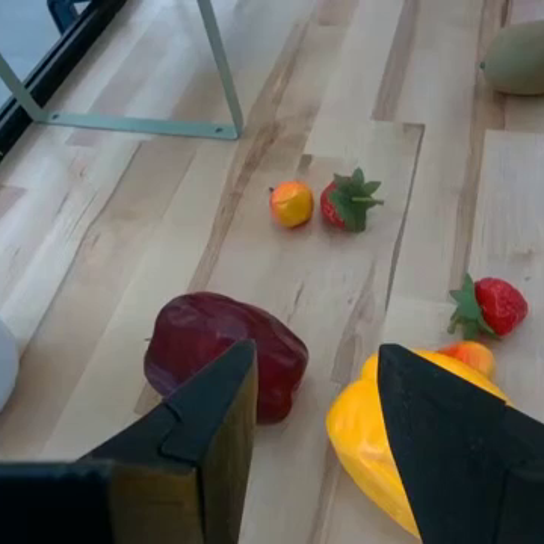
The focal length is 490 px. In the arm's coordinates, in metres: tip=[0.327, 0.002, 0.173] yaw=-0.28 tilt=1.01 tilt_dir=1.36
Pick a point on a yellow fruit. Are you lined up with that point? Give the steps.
Yellow fruit: at (363, 429)
Spot straight below the gripper: (334, 519)
Error right in the picture ≈ 0.015 m
Error up in the picture ≈ 0.022 m
Picture right, in the arm's axes = (cos(yaw), sin(yaw)) = (cos(-0.28), sin(-0.28)) = (0.961, -0.276)
Picture up, in the arm's axes = (-sin(yaw), cos(yaw)) = (0.276, 0.961)
Move = error right · picture right + error up · picture up = 0.015 · (0.961, -0.276) + 0.022 · (0.276, 0.961) = (0.020, 0.017) m
Goal = tip + move = (0.327, 0.002) + (0.020, 0.017) = (0.347, 0.019) m
Length of the move = √(0.020² + 0.017²) = 0.026 m
Lined up (within 0.02 m)? 0.026 ≥ 0.02, so no
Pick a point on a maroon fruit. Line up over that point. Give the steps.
Maroon fruit: at (195, 336)
Spot straight below the gripper: (334, 519)
Error right in the picture ≈ -0.061 m
Error up in the picture ≈ 0.072 m
Picture right, in the arm's axes = (cos(yaw), sin(yaw)) = (cos(-0.28), sin(-0.28)) = (0.961, -0.276)
Picture up, in the arm's axes = (-sin(yaw), cos(yaw)) = (0.276, 0.961)
Move = error right · picture right + error up · picture up = -0.061 · (0.961, -0.276) + 0.072 · (0.276, 0.961) = (-0.039, 0.086) m
Goal = tip + move = (0.327, 0.002) + (-0.039, 0.086) = (0.288, 0.088) m
Length of the move = √((-0.039)² + 0.086²) = 0.094 m
Already lined up (within 0.02 m)? 0.094 ≥ 0.02, so no
